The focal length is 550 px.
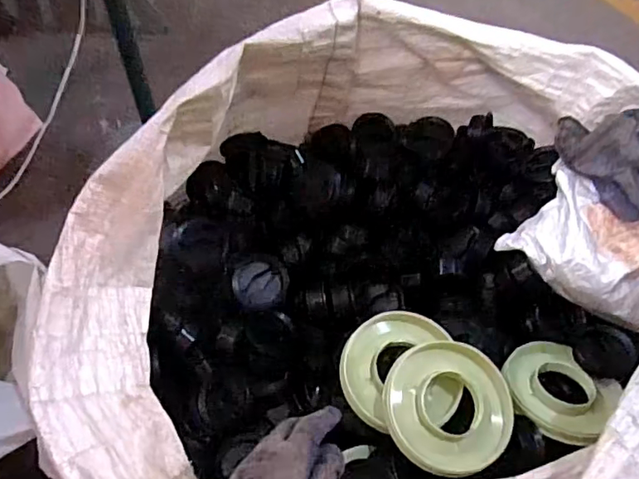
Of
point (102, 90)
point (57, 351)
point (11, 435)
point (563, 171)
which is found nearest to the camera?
point (57, 351)

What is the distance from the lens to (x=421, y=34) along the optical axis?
635mm

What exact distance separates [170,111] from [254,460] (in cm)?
33.1

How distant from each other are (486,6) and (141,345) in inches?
75.90

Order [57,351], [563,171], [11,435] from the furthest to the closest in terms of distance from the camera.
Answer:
[563,171], [11,435], [57,351]

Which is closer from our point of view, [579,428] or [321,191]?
[579,428]

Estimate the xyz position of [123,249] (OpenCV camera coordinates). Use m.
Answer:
(-0.206, 0.010, 0.581)

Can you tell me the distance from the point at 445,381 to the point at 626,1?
2.02 metres

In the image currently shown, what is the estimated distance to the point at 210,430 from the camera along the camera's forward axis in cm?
64.2

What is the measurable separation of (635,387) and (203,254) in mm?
473

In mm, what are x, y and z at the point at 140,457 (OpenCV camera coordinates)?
(-166, 202, 511)

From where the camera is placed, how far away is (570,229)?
63.0 cm

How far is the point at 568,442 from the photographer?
540mm

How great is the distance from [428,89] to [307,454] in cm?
49.6

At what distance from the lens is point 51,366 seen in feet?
1.67

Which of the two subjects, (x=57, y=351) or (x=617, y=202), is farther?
(x=617, y=202)

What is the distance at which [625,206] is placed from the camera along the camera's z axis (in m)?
0.63

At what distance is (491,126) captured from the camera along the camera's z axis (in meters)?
0.79

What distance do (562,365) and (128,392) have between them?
1.580 ft

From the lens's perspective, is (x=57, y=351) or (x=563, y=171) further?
(x=563, y=171)

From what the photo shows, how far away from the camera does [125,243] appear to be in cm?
58.0

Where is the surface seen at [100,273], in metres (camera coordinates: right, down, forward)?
(-0.226, 0.035, 0.570)

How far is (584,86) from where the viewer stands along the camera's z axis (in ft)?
2.12
